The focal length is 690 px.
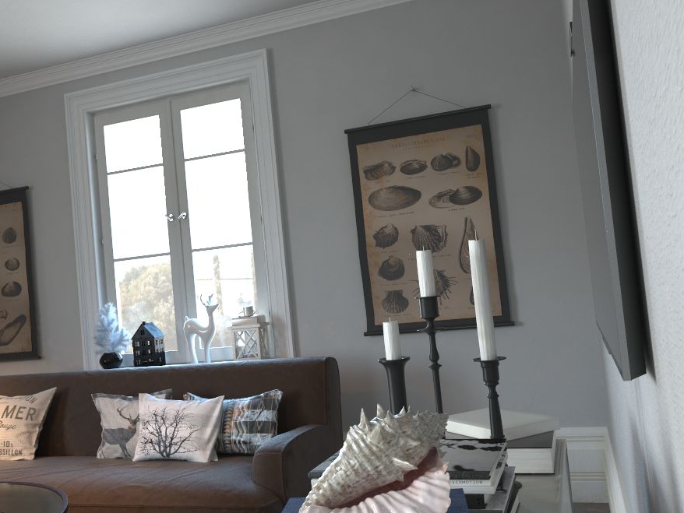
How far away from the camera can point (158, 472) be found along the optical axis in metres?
2.86

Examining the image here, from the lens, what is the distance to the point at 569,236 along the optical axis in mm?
3463

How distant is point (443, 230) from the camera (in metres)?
3.62

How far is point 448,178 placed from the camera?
3615 mm

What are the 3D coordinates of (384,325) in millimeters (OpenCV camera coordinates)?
(79, 128, 1297)

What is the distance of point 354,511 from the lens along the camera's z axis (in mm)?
791

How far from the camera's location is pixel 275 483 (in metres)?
2.66

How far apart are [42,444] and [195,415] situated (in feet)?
3.69

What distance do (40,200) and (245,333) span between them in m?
1.78

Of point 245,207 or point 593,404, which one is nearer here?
point 593,404

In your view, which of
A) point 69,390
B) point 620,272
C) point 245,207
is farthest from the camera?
point 245,207

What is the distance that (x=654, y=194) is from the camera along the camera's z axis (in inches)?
28.2

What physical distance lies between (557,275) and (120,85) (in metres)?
2.83

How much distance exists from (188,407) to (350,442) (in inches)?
94.3

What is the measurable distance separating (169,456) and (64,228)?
202 centimetres

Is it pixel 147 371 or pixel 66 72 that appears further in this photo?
pixel 66 72

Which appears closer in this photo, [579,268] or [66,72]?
[579,268]

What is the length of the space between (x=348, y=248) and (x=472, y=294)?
0.72 metres

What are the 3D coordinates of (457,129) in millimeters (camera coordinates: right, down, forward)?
(599, -659, 3600)

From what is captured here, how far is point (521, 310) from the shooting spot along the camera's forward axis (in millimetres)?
3527

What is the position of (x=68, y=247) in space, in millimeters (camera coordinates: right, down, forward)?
(-1763, -55, 4415)

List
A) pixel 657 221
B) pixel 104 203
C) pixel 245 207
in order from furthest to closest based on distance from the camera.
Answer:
pixel 104 203, pixel 245 207, pixel 657 221

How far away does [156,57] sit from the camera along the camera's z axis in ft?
13.8
